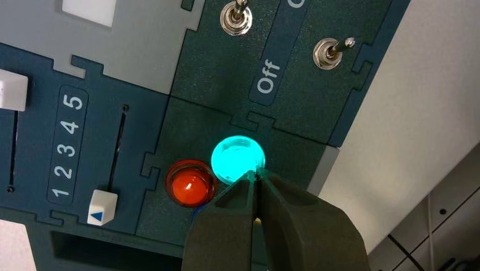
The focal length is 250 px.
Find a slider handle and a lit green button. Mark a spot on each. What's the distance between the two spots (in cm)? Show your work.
Slider handle: pixel (103, 207), depth ~ 14.1 cm
Lit green button: pixel (237, 158), depth ~ 14.4 cm
Difference across the image ~ 8.3 cm
Depth difference = 14.4 - 14.1 = 0.3 cm
Distance = sqrt(difference across the image**2 + depth difference**2) = sqrt(8.3**2 + 0.3**2) = 8.3 cm
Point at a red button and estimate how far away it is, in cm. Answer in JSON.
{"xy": [190, 184], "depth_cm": 14.6}
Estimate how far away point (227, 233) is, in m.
0.072
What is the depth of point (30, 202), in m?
0.151
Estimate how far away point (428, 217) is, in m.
0.385
